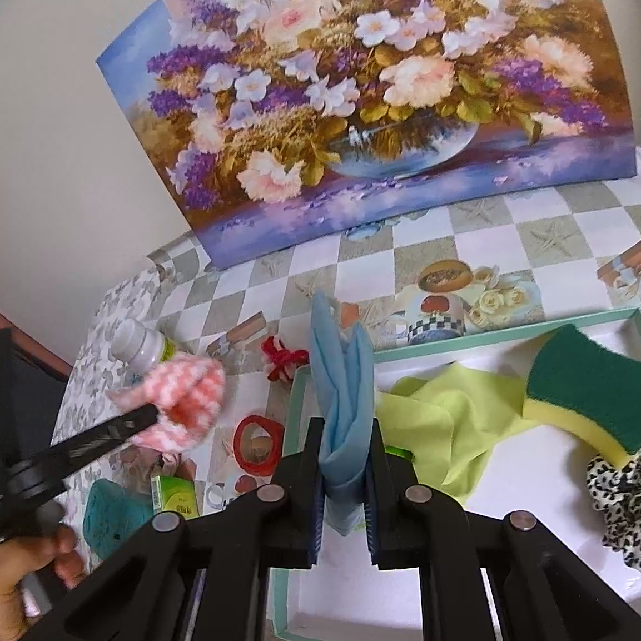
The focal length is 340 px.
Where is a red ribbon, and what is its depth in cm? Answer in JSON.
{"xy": [284, 361], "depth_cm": 31.7}
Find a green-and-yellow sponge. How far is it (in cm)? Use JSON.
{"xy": [587, 391], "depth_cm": 16.7}
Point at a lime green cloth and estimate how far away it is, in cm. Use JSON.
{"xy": [451, 418], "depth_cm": 21.6}
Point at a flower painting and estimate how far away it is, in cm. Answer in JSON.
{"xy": [300, 92], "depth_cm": 29.2}
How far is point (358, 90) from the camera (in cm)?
28.2
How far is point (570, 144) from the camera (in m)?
0.260
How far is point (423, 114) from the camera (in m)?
0.287
